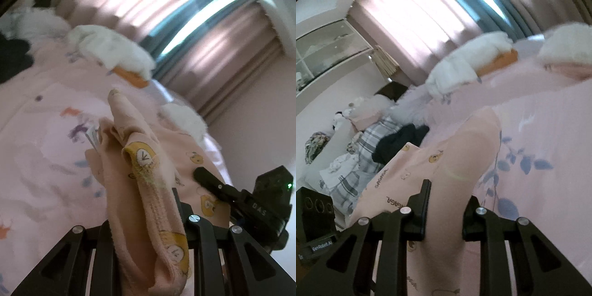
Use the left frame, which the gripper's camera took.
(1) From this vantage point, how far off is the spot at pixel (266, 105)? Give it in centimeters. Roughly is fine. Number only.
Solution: 101
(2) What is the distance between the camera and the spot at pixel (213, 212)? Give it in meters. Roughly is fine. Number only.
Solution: 0.13
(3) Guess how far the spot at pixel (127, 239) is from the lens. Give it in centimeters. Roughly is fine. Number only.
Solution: 6
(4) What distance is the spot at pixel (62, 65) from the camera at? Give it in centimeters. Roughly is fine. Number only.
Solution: 41
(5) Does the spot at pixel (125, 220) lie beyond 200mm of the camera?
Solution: No.
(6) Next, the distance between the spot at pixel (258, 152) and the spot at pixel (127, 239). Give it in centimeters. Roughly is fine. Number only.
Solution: 138
